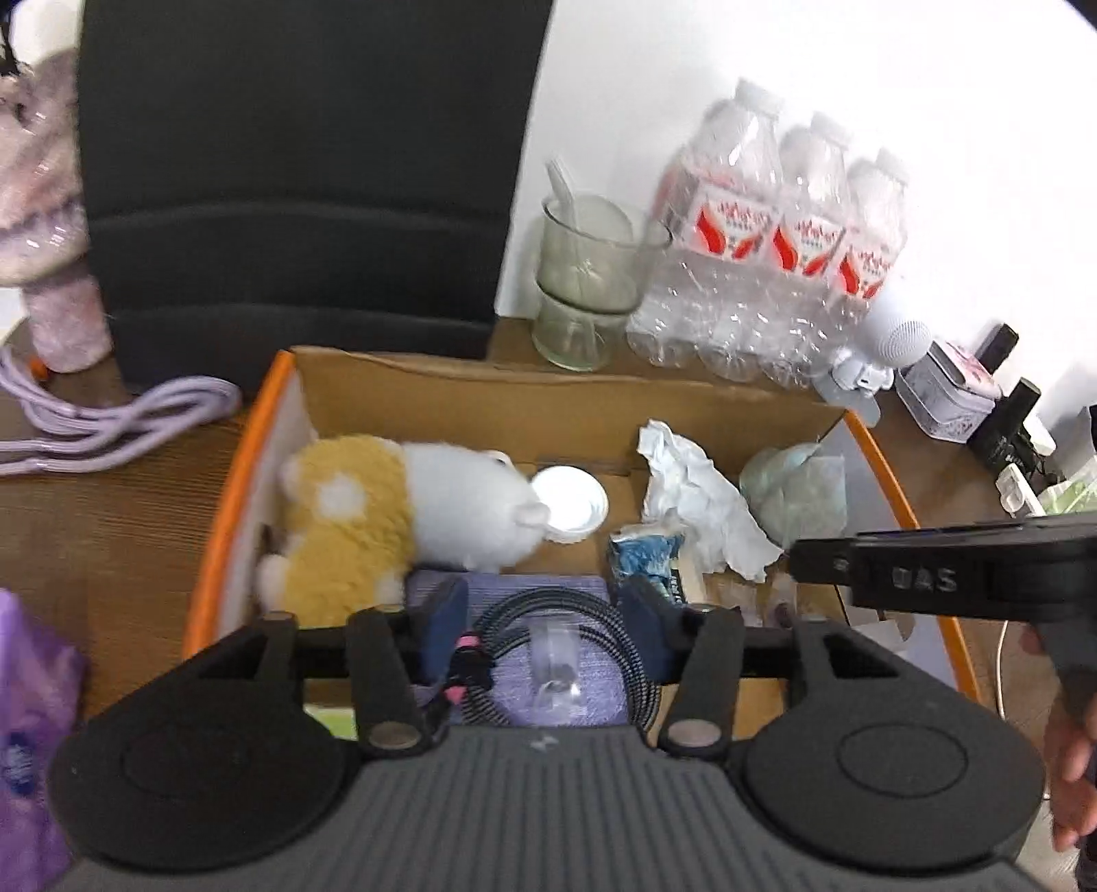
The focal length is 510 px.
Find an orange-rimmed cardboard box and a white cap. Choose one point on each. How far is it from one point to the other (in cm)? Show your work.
Orange-rimmed cardboard box: pixel (227, 508), depth ≈ 15.9 cm
White cap: pixel (570, 505), depth ≈ 26.2 cm
Offset across the image ≈ 12.8 cm
Depth offset = 26.2 − 15.9 = 10.3 cm
Total distance = √(offset across the image² + depth offset²) = √(12.8² + 10.3²) = 16.4 cm
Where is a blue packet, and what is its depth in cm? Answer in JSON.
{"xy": [648, 556], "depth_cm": 24.5}
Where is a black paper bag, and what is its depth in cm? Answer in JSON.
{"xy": [309, 172], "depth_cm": 19.6}
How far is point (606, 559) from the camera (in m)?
0.26
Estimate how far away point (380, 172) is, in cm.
20.2
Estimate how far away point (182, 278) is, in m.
0.22
